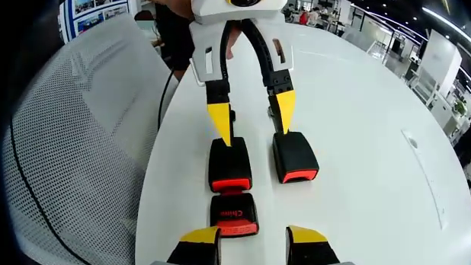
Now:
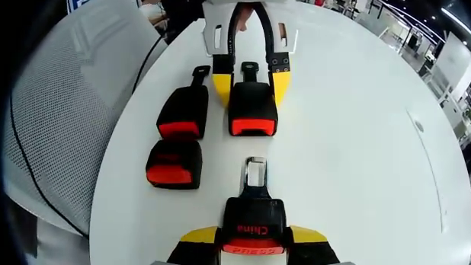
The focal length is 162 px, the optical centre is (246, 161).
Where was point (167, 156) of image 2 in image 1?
[230, 212]
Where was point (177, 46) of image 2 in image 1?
[187, 83]
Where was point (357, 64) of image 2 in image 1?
[356, 93]
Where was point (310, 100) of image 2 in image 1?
[327, 142]
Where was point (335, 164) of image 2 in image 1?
[353, 196]
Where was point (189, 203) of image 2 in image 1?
[249, 247]
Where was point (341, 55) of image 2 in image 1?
[342, 86]
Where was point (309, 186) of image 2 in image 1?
[337, 218]
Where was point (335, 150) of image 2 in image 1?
[352, 185]
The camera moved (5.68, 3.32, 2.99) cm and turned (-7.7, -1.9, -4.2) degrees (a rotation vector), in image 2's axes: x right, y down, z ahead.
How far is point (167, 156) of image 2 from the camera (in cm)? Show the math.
In image 1: (230, 212)
Lens distortion: too large to triangulate
Depth by eye: about 13.3 cm
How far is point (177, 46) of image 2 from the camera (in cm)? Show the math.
In image 1: (187, 83)
Lens distortion: too large to triangulate
Depth by eye: about 29.4 cm
